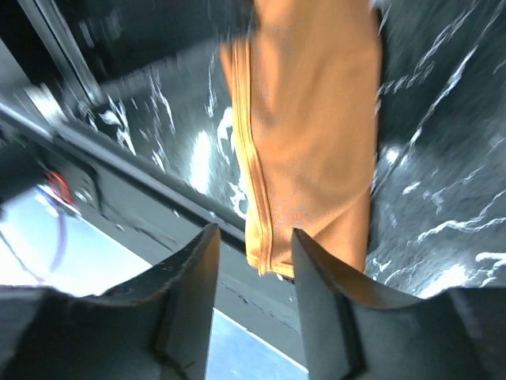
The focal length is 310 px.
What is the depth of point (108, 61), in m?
0.12
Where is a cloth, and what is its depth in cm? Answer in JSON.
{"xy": [303, 77], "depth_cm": 14.9}
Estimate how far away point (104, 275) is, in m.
0.50
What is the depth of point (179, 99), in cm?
21.4
